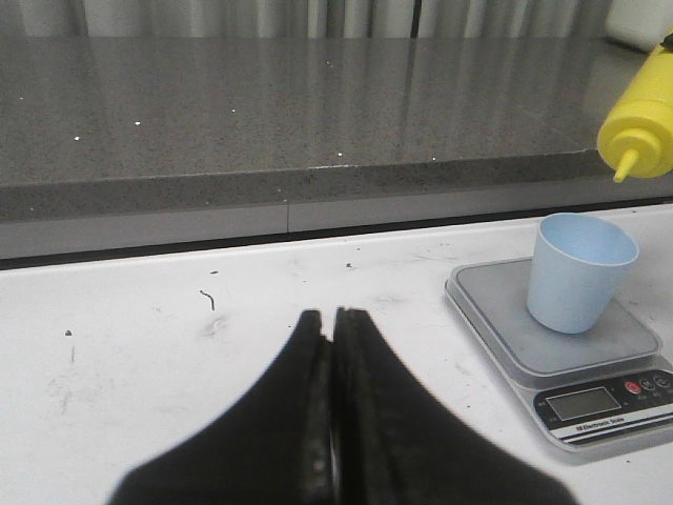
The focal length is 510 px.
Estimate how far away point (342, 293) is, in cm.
53.5
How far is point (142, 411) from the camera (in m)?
0.400
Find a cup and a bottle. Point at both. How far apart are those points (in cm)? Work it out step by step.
Cup: at (578, 247), depth ≈ 44.2 cm
Bottle: at (636, 130), depth ≈ 40.4 cm
Difference in the image plane ≈ 9.6 cm
Depth difference = 44.2 − 40.4 = 3.8 cm
Straight-line distance = √(difference in the image plane² + depth difference²) = √(9.6² + 3.8²) = 10.3 cm
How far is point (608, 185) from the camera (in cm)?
69.6
